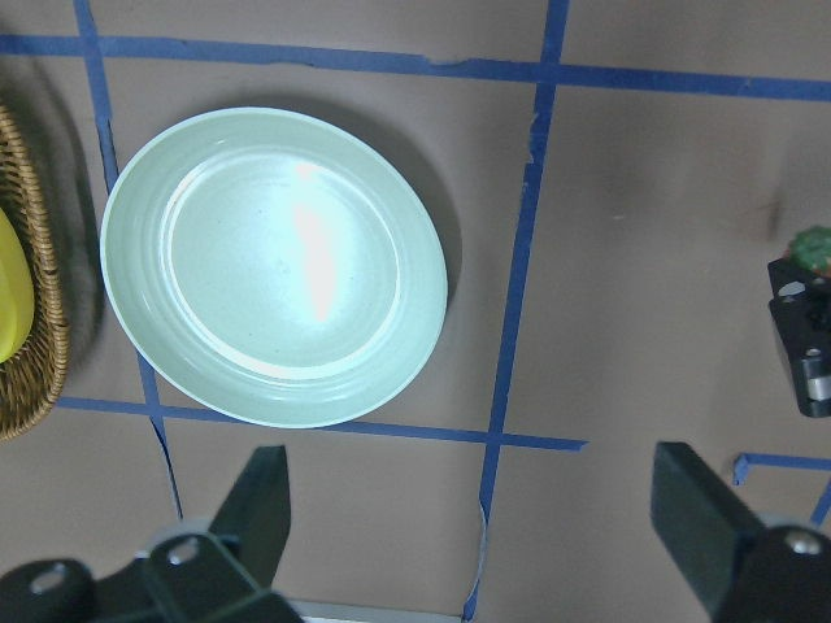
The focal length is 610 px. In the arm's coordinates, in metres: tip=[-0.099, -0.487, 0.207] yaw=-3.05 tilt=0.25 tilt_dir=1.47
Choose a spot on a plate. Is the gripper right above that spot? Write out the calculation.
Plate: pixel (273, 260)
Spot straight below the gripper: (470, 219)
Offset right in the picture ≈ -0.115 m
Offset up in the picture ≈ -0.023 m
Picture right, in the arm's axes = (cos(yaw), sin(yaw)) = (cos(-3.05), sin(-3.05)) = (-0.996, -0.091)
Picture up, in the arm's axes = (-sin(yaw), cos(yaw)) = (0.091, -0.996)
Move = offset right × picture right + offset up × picture up = -0.115 × (-0.996, -0.091) + (-0.023) × (0.091, -0.996) = (0.112, 0.033) m
Goal = tip + move = (-0.099, -0.487) + (0.112, 0.033) = (0.013, -0.454) m
Distance to move = √(0.112² + 0.033²) = 0.117 m
Lined up (within 0.02 m)? 0.117 ≥ 0.02, so no
